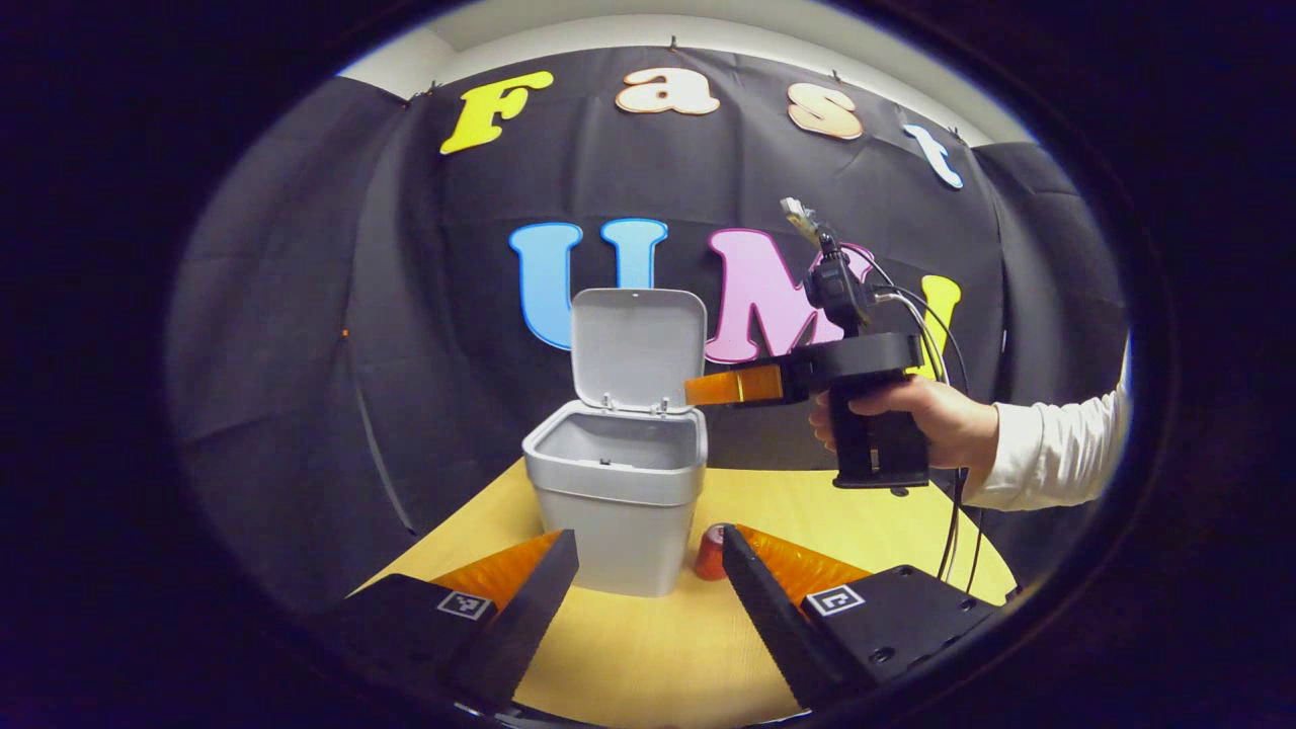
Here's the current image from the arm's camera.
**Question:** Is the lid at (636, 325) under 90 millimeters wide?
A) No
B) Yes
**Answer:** A)

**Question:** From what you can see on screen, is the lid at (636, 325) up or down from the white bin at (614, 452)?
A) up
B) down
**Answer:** A)

